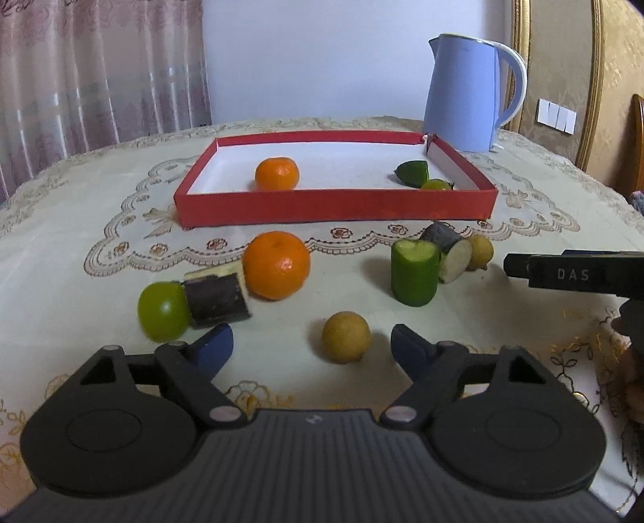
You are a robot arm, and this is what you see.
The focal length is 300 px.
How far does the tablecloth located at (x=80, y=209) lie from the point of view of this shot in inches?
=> 11.6
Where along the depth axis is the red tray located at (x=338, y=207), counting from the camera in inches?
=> 9.8
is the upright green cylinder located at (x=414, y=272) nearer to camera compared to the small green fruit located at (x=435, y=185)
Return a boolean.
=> True
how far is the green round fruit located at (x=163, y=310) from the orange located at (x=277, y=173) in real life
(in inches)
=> 7.0
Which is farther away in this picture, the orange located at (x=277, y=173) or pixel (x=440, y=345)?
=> orange located at (x=277, y=173)
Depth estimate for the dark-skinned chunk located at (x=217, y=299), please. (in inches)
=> 6.0
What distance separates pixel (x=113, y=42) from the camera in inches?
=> 23.6
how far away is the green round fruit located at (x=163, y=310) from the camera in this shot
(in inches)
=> 5.6
